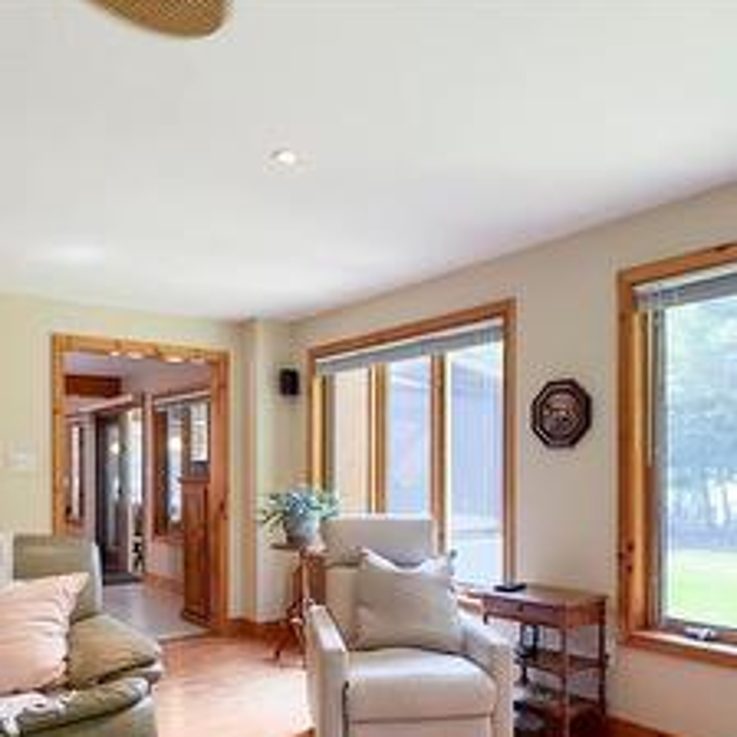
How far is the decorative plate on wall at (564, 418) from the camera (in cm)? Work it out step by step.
Opposite edges: (560, 377), (560, 450)
Real span ≈ 34.4 cm
Apparent span = 450 - 377 = 73 px
Focal length ≈ 710 px
Depth = focal length * real span / apparent span = 710 * 34.4 / 73 = 334.6 cm
